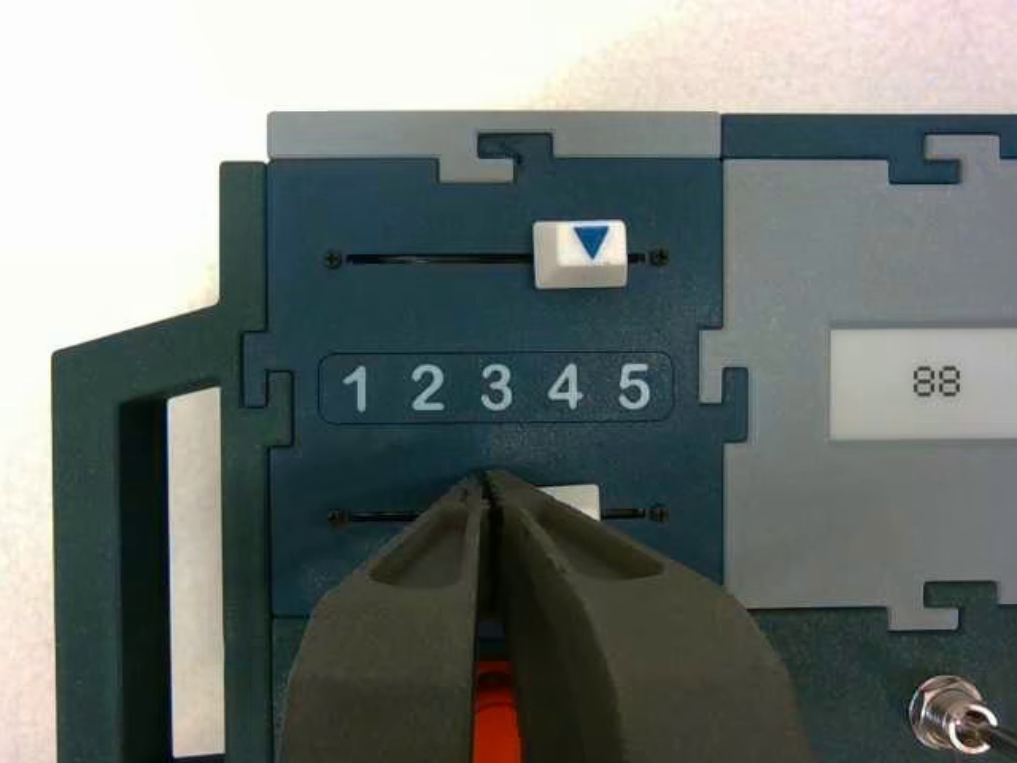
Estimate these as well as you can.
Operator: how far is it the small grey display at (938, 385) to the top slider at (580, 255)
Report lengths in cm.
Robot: 9.0 centimetres.
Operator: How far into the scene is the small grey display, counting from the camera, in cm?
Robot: 15.4 centimetres.
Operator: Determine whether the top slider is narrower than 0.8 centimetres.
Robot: No.
